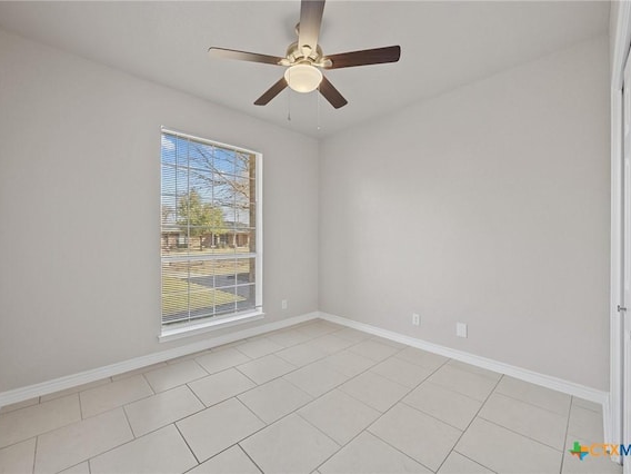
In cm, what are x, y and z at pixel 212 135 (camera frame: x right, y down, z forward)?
(-117, -115, 329)

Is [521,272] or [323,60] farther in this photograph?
[521,272]

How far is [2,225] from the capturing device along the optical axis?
2.09 m

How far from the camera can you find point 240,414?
6.73ft

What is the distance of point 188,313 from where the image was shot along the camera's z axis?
3.16m

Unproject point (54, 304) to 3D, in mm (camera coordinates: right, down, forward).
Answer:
(-2089, 538, 2296)

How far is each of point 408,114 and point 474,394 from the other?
9.34ft

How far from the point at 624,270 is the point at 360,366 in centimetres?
203

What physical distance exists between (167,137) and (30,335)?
206 centimetres

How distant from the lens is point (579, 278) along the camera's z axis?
92.0 inches

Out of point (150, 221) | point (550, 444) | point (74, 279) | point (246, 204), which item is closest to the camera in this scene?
point (550, 444)

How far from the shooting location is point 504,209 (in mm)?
2688

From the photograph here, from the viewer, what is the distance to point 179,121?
3012 millimetres

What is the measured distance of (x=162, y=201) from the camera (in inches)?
116

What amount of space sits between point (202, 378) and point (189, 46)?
2.78 meters

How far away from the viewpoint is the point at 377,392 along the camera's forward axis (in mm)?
2380

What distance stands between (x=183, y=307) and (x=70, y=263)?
43.4 inches

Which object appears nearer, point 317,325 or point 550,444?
point 550,444

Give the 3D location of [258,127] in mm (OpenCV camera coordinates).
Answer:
(-733, -1394, 3714)

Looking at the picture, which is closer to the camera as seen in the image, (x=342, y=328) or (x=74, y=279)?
(x=74, y=279)

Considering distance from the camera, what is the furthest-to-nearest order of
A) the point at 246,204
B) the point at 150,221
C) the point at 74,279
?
the point at 246,204
the point at 150,221
the point at 74,279

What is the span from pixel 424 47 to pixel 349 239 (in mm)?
2327

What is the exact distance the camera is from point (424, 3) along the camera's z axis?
1915 mm
